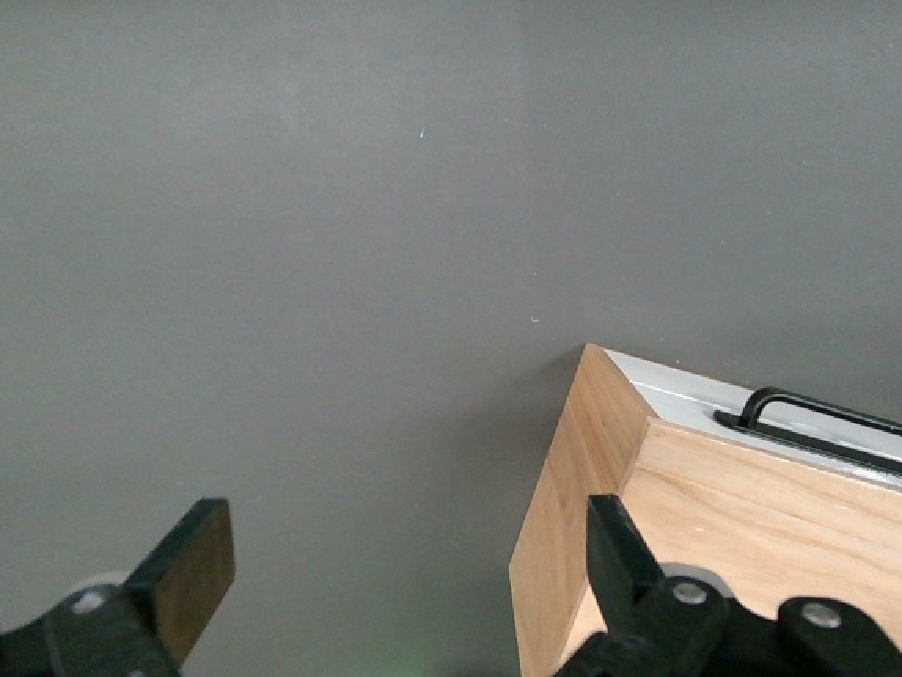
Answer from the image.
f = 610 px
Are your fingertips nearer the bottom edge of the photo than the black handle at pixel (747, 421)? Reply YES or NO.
YES.
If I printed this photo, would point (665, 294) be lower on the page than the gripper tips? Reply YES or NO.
NO.
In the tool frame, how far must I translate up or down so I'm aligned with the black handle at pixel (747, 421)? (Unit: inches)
For the arm to point straight at the black handle at pixel (747, 421), its up/down shift in the end effector's frame is 1.7 in down.
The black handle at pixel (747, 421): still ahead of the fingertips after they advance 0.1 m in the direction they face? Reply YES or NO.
YES.
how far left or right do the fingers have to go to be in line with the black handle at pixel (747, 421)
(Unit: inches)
8.8 in to the right to line up with the black handle at pixel (747, 421).
